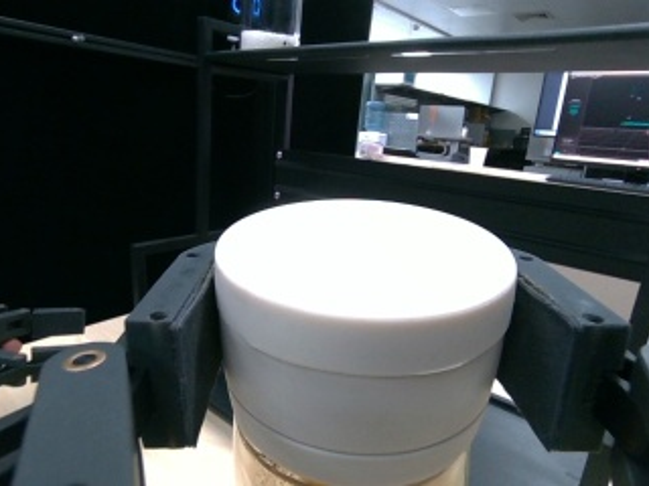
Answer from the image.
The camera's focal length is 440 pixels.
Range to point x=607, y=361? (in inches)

2.9

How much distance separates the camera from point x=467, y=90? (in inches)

232.6

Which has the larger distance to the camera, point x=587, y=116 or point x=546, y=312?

point x=587, y=116

